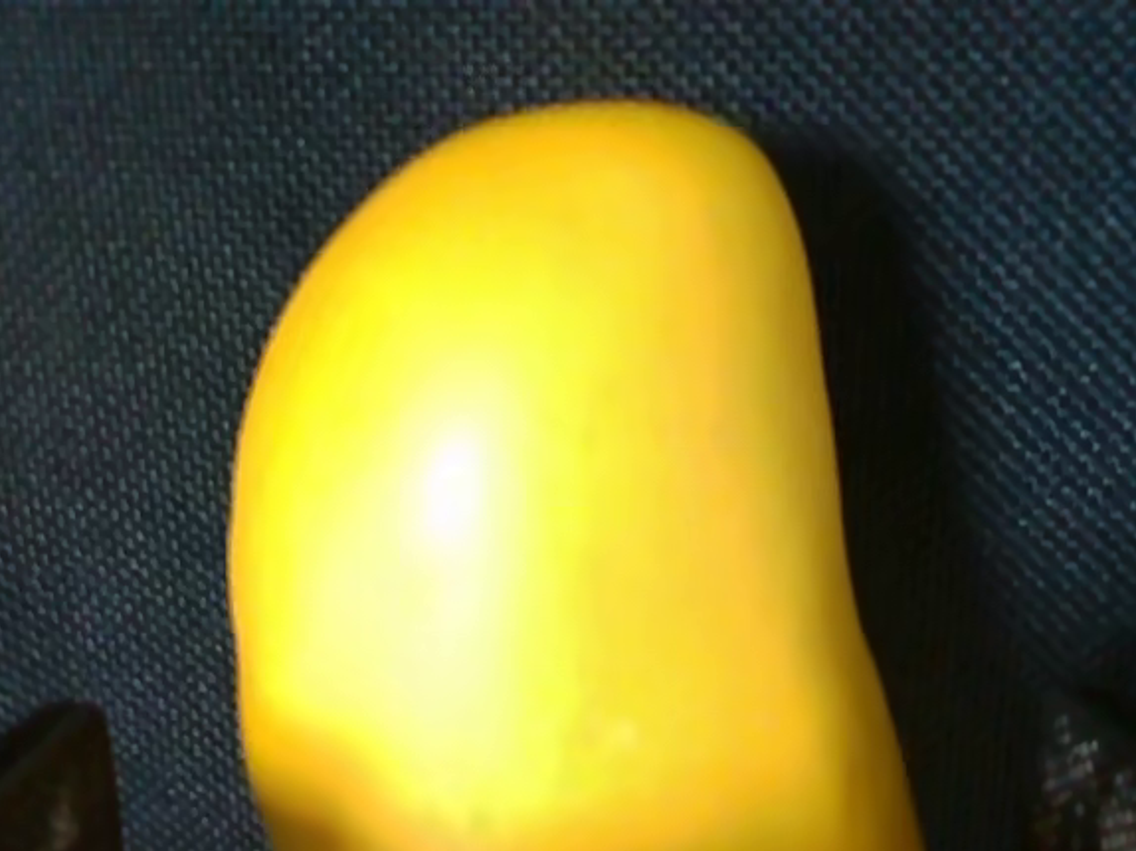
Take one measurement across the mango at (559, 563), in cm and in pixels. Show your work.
Real size ≈ 5.6 cm
Endpoints: (235, 628), (840, 508)
Size in the image = √((840 − 235)² + (628 − 508)²) = 617 px
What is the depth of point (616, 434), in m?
0.097
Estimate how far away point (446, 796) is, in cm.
9.8
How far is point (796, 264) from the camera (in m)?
0.109
